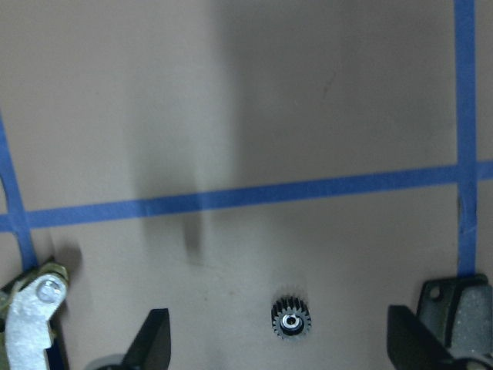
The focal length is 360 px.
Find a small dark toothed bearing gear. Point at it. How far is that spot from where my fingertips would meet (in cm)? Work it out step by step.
Where the fingertips would meet: at (276, 314), depth ≈ 16.0 cm
Small dark toothed bearing gear: at (291, 320), depth ≈ 19.9 cm
Forward = object depth − fingertip depth = 19.9 − 16.0 = 3.9 cm
Right of the fingertips ≈ 1.1 cm
Down from the fingertips ≈ 1.7 cm
Straight-line distance = √(forward² + right² + down²) = √(3.9² + 1.1² + 1.7²) = 4.4 cm
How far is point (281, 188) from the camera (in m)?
0.190
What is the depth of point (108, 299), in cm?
20.2
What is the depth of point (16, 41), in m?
0.174
